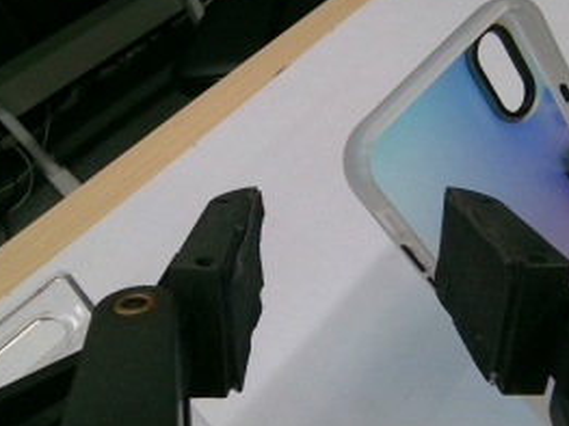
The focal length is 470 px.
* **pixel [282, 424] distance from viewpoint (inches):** 10.0
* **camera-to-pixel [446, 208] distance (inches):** 3.8
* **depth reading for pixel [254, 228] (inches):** 4.0
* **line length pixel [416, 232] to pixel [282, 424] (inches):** 6.8
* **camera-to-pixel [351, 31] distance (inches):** 19.8
